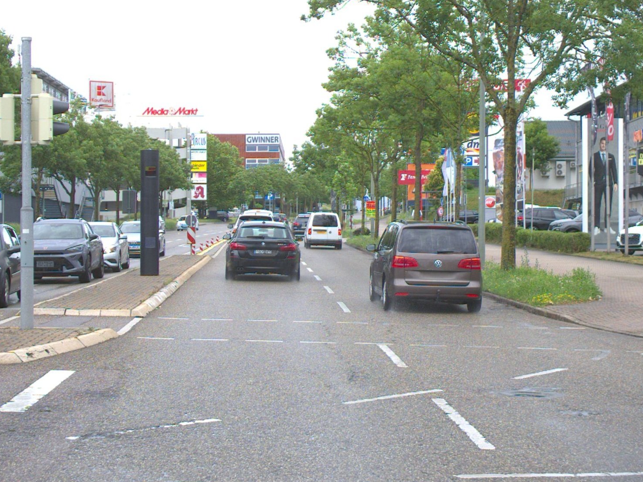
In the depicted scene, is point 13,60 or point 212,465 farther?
point 13,60

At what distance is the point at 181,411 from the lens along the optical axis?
1179 centimetres

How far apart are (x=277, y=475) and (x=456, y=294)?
16507 mm

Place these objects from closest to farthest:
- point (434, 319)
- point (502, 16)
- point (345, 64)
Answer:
point (434, 319) < point (502, 16) < point (345, 64)

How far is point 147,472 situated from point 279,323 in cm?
1315

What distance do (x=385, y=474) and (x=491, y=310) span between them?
55.6 ft

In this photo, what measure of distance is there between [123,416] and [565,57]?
21.2 meters

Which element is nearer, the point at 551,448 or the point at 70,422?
the point at 551,448

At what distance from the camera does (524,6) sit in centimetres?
3455

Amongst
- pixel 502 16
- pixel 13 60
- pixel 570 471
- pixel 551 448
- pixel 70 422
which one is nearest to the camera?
pixel 570 471

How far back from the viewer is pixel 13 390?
13.3 metres

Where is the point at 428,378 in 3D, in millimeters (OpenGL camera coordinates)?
(1071, -1364, -14893)

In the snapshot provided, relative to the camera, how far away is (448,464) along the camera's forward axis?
31.3 feet

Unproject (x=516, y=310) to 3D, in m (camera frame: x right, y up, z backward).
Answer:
(3.55, -1.26, -27.15)

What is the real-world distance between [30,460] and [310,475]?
6.06 feet

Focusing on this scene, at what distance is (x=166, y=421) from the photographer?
37.1 feet

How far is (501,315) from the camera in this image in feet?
84.6

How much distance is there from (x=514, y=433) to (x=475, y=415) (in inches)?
40.9

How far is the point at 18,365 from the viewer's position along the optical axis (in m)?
14.9

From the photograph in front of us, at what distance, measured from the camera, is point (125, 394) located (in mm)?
13213

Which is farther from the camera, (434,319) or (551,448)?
(434,319)

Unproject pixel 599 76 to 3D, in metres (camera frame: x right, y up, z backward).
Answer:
(5.84, 3.44, -31.36)

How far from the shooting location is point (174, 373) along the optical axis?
14.8m
